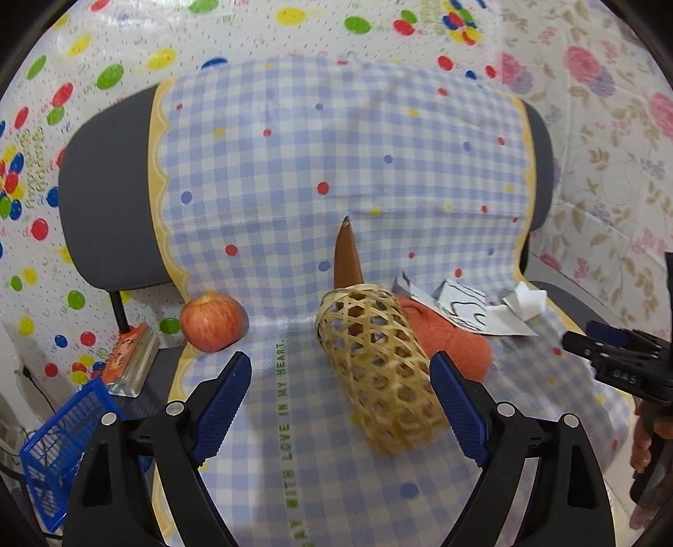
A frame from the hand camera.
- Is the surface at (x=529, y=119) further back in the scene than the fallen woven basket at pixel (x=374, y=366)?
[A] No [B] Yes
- B
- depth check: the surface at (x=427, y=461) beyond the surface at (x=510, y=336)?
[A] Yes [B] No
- B
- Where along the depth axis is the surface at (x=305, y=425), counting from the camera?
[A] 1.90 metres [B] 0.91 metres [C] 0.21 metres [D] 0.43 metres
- C
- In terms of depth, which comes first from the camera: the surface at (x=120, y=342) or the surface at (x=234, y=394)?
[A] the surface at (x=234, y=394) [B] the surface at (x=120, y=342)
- A
